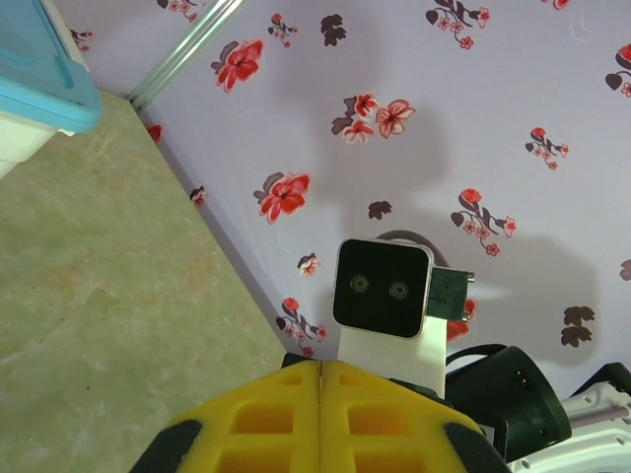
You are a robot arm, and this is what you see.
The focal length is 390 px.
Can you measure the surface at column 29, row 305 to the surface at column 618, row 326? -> 0.762 m
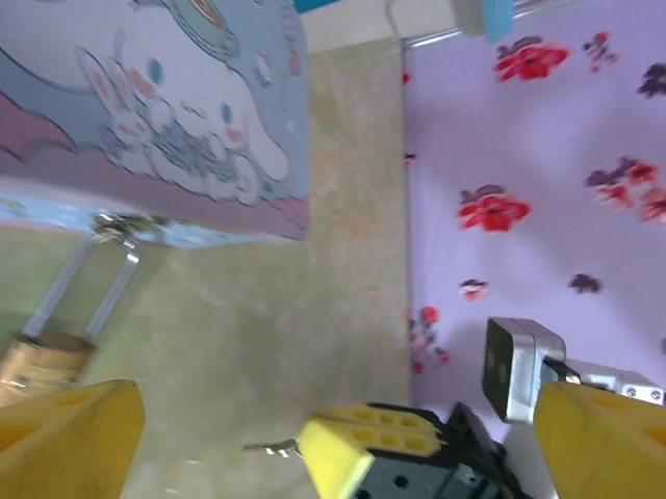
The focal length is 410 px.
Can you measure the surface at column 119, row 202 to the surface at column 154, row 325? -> 0.114 m
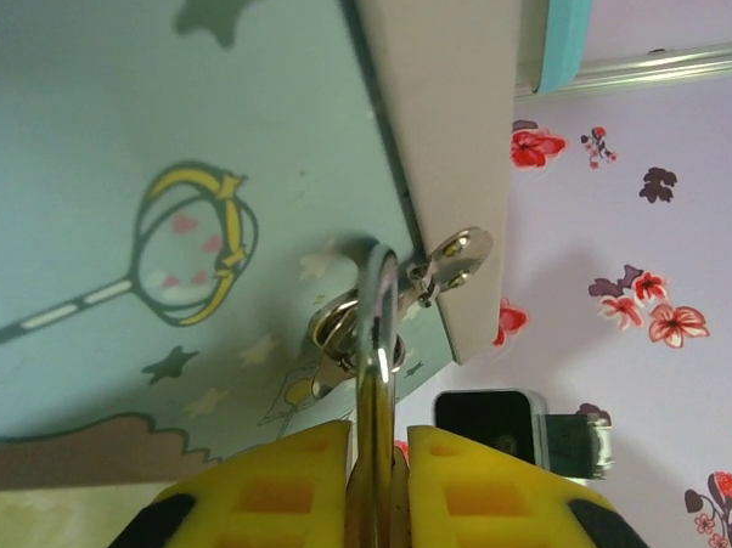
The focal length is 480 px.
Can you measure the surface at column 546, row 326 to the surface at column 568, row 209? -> 0.175 m
